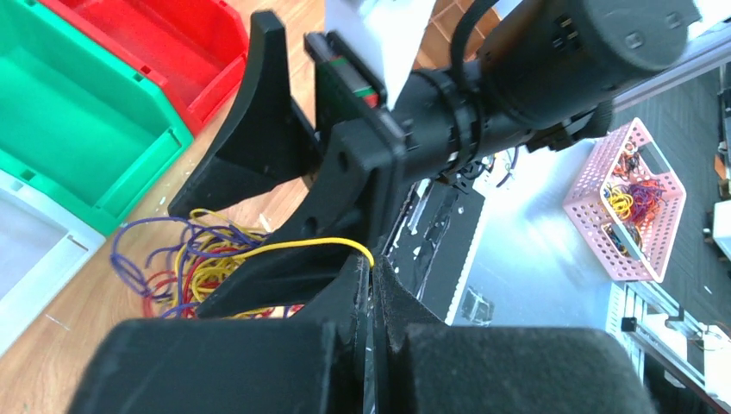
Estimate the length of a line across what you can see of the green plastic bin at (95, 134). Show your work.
Real size ≈ 12.3 cm
Opposite edges: (19, 180), (108, 52)
Apparent size = √((108 - 19)² + (180 - 52)²) = 156 px
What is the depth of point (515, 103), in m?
0.16
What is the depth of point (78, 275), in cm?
32.3
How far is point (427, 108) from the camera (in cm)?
17.4
